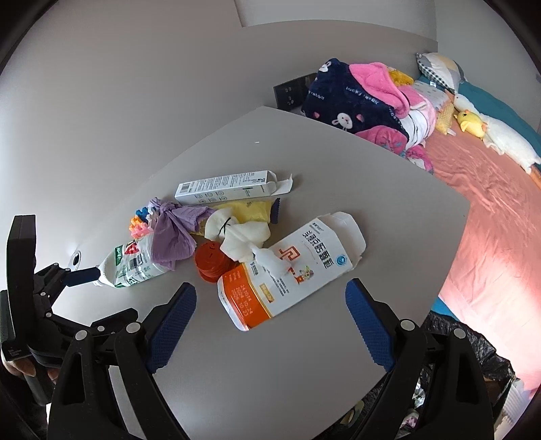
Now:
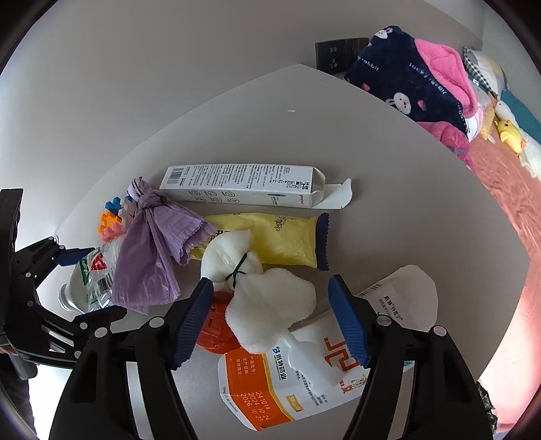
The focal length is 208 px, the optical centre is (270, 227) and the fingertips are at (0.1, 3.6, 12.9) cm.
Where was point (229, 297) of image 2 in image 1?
[222, 240]
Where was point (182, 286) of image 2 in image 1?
[197, 242]
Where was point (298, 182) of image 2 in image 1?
[259, 179]
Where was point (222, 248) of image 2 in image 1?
[217, 216]
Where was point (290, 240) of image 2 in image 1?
[254, 210]
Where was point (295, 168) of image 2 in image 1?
[257, 172]
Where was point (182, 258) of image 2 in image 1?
[195, 226]
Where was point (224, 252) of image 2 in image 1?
[218, 217]
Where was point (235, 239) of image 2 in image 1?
[223, 210]
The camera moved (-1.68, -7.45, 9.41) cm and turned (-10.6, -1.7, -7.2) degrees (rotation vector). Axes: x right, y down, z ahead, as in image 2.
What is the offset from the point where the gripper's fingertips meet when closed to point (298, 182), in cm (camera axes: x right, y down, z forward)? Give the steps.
Match in image 1: (259, 179)
Lens distortion: small
Corrected for the turn = (259, 179) rotated by (10.6, 1.7, 7.2) degrees = (274, 136)
Parallax in y = 136 - 182 = -46 px
Pixels from centre = 136 - 227 = -91 px
Depth = (focal length * move down - pixels from centre * move ahead) / parallax = (208 * (-7.45) - (-91) * 9.41) / (-46) = (-1549.6 - (-856.31)) / (-46) = -693.29 / (-46) = 15.1 cm
Right of the camera = (x - centre x) * depth / focal length = (298 - 270) * 15.1 / 208 = 2.0 cm
Down from the camera = (y - centre y) * depth / focal length = (182 - 227) * 15.1 / 208 = -3.3 cm
From the fingertips = (right, down, depth) - fingertips = (2.0, -3.3, 15.1) - (0.1, 3.6, 12.9) = (1.9, -6.9, 2.2) cm
Between the fingers? no
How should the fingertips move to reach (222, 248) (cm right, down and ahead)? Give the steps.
Match in image 1: (217, 216)
Lens distortion: small
Corrected for the turn = (217, 216) rotated by (10.6, 1.7, 7.2) degrees = (226, 170)
Parallax in y = 170 - 248 = -78 px
Pixels from centre = 170 - 227 = -57 px
Depth = (focal length * move down - pixels from centre * move ahead) / parallax = (208 * (-7.45) - (-57) * 9.41) / (-78) = (-1549.6 - (-536.37)) / (-78) = -1013.23 / (-78) = 13.0 cm
Right of the camera = (x - centre x) * depth / focal length = (222 - 270) * 13.0 / 208 = -3.0 cm
Down from the camera = (y - centre y) * depth / focal length = (248 - 227) * 13.0 / 208 = 1.3 cm
From the fingertips = (right, down, depth) - fingertips = (-3.0, 1.3, 13.0) - (0.1, 3.6, 12.9) = (-3.1, -2.3, 0.1) cm
Between the fingers? no
